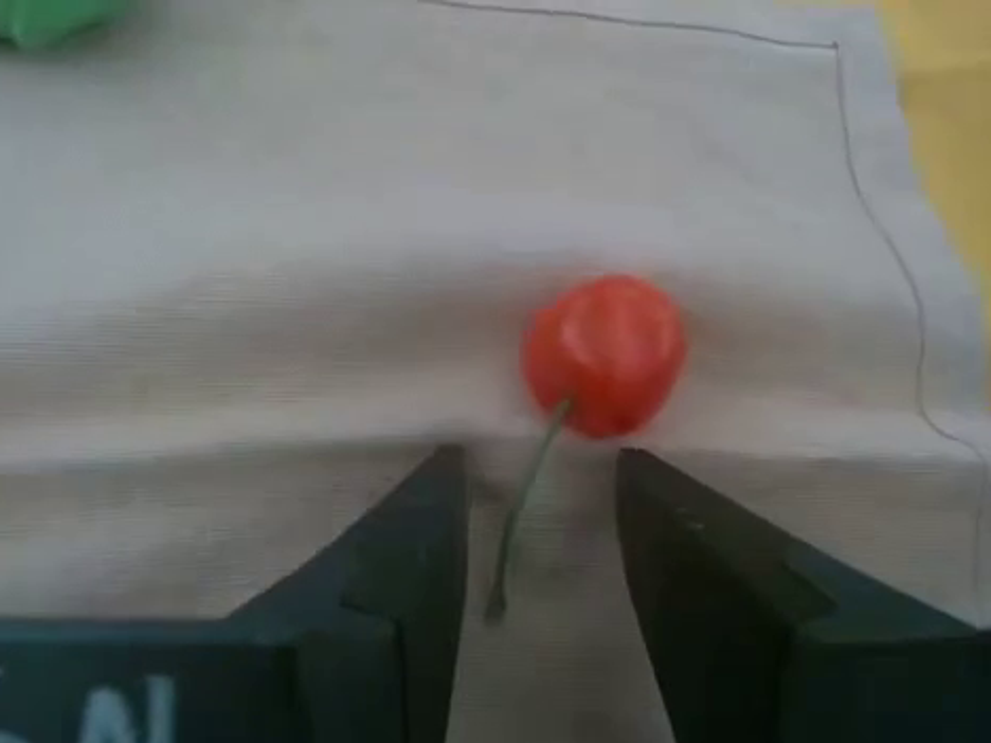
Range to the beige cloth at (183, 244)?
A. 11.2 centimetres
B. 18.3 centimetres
A. 11.2 centimetres
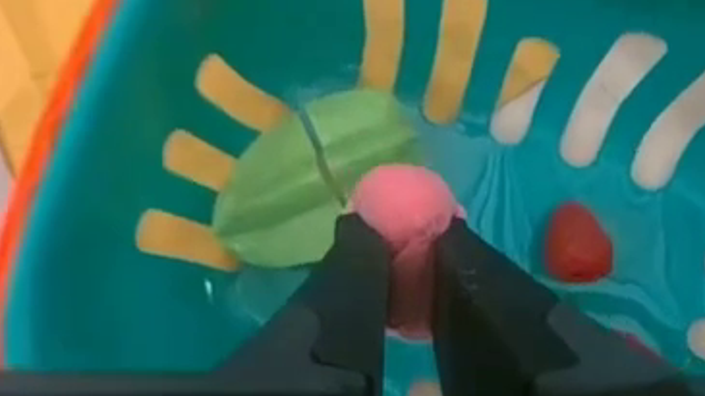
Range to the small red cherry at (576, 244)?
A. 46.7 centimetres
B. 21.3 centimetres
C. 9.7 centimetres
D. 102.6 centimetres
B. 21.3 centimetres
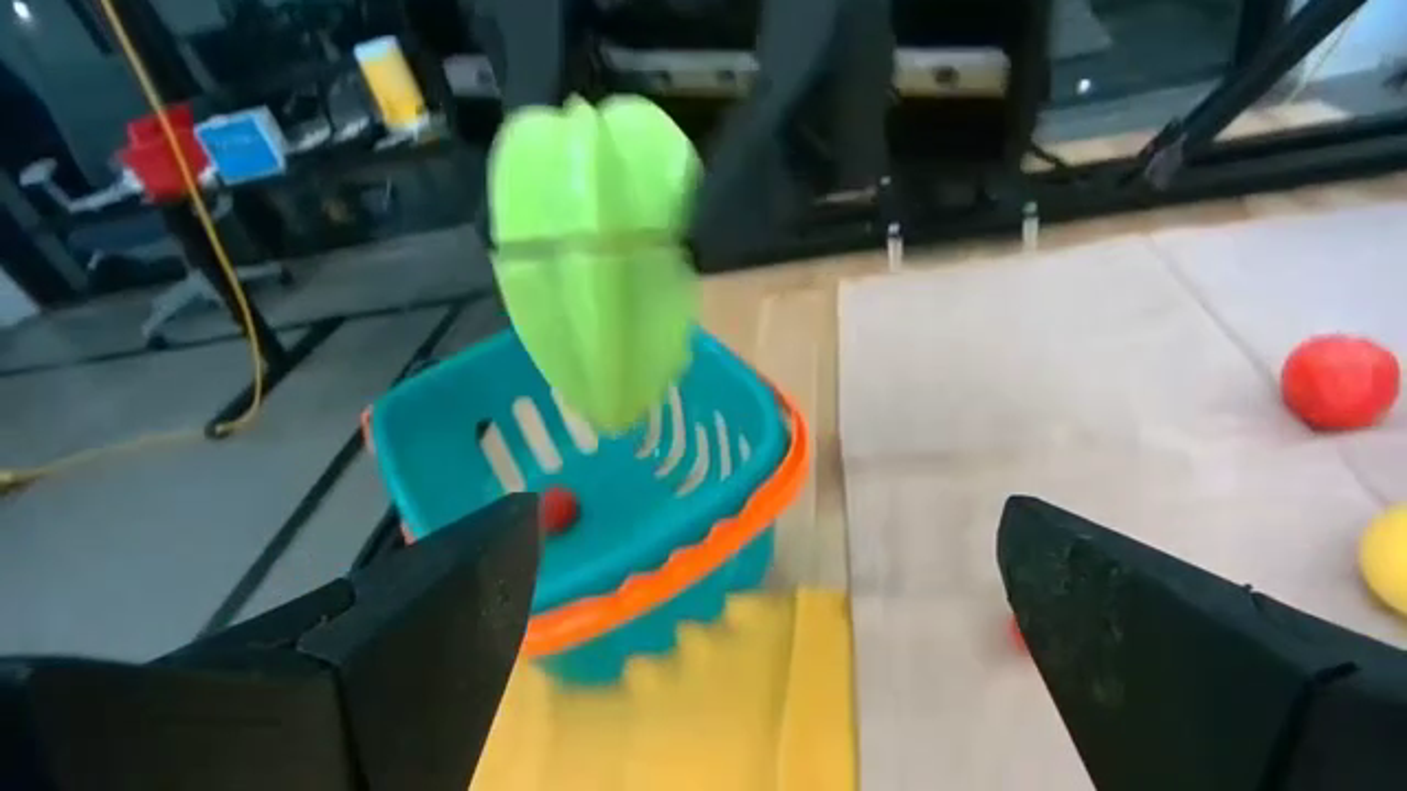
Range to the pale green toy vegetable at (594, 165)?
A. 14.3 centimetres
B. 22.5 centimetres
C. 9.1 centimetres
A. 14.3 centimetres
